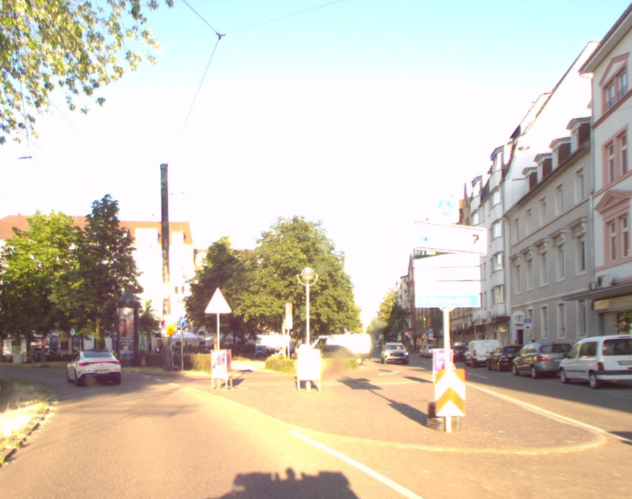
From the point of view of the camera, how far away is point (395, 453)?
7051mm

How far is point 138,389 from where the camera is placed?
17.4 m

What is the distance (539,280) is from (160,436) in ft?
119

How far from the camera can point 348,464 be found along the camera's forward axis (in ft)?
20.9

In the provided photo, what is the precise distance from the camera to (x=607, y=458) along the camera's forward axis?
7.42 metres

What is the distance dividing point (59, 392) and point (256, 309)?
15263 millimetres

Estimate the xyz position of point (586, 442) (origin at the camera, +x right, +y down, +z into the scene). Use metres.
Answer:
(3.89, 2.87, 8.37)

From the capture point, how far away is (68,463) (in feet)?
19.8

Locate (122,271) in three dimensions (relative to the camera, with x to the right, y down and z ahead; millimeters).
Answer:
(-14070, 1411, 35722)

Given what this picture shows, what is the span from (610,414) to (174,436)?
31.6ft

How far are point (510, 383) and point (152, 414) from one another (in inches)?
609

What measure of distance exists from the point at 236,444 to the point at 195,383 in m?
13.2

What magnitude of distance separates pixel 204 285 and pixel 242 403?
27.6 metres

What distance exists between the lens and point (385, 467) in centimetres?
621

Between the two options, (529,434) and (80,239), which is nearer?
(529,434)

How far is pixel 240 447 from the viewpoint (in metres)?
7.33

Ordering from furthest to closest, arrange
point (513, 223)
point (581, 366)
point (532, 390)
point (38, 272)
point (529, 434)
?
point (513, 223), point (38, 272), point (581, 366), point (532, 390), point (529, 434)

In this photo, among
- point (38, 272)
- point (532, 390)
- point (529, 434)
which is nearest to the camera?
point (529, 434)

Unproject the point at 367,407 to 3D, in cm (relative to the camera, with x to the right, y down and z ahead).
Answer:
(111, 362, 1211)

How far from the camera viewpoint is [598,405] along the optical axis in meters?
14.3

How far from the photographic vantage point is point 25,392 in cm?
1609

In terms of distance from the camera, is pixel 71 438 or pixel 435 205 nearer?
pixel 71 438

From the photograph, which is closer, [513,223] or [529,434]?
[529,434]
